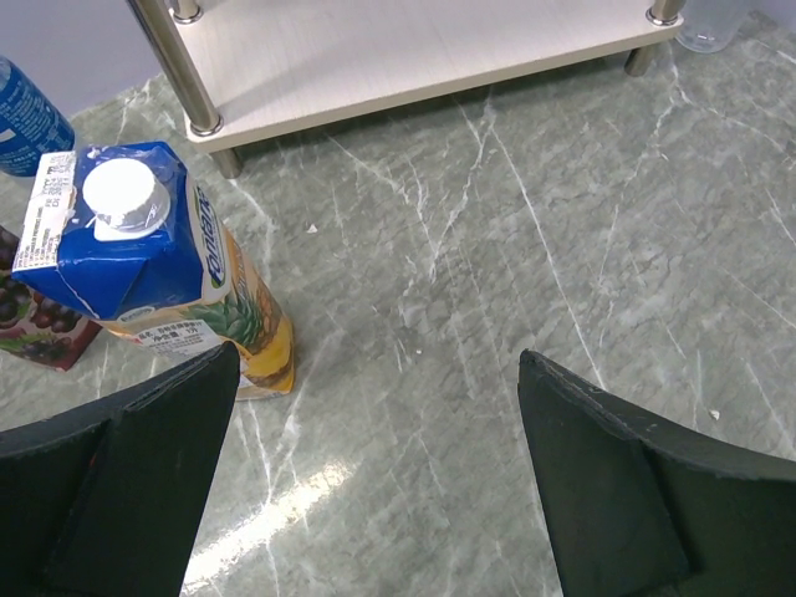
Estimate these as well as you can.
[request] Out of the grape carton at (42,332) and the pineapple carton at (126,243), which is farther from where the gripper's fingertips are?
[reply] grape carton
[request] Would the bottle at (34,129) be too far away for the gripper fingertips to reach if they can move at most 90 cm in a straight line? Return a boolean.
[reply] False
